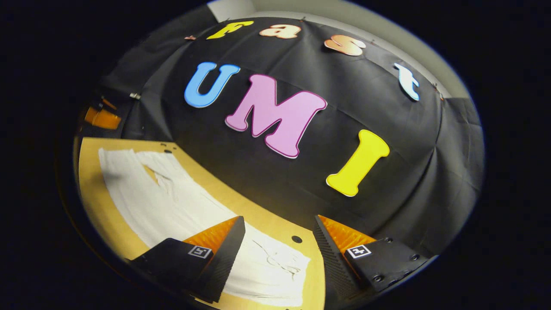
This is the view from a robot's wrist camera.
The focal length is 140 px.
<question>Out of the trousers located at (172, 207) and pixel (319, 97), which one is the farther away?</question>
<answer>Pixel (319, 97)</answer>
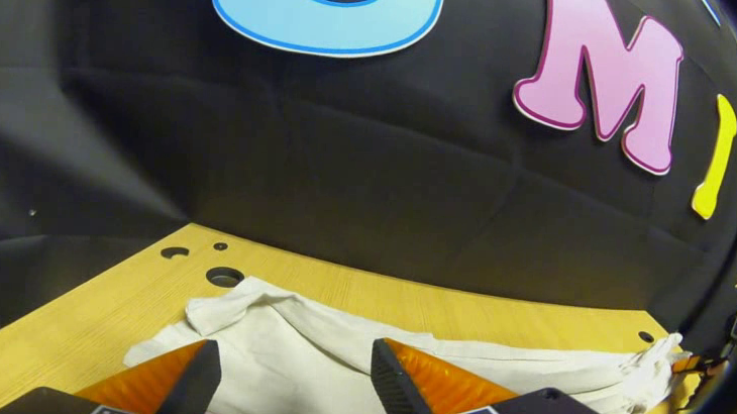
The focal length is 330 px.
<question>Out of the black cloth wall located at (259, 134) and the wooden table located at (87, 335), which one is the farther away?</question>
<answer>The black cloth wall</answer>
